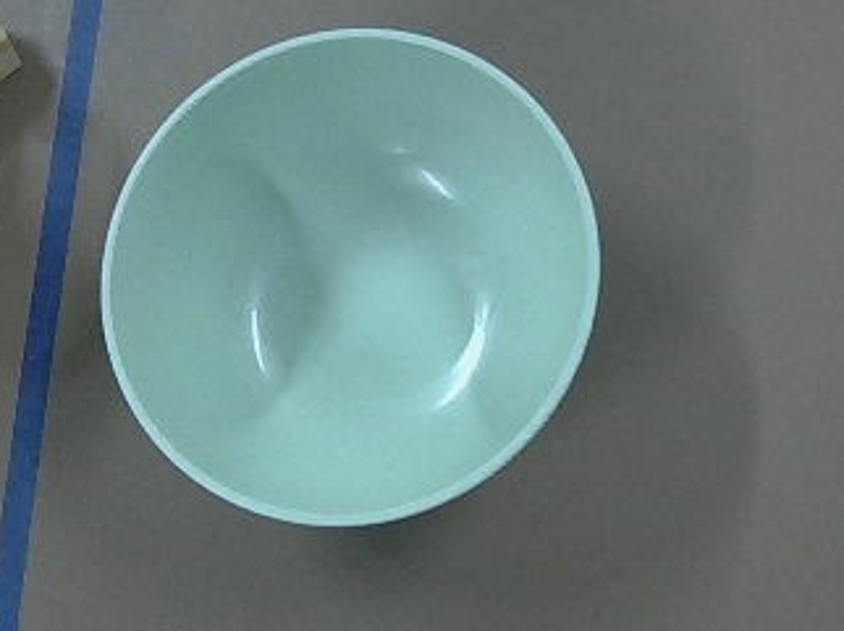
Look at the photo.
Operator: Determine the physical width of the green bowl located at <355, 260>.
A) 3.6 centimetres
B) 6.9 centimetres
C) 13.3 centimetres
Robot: C
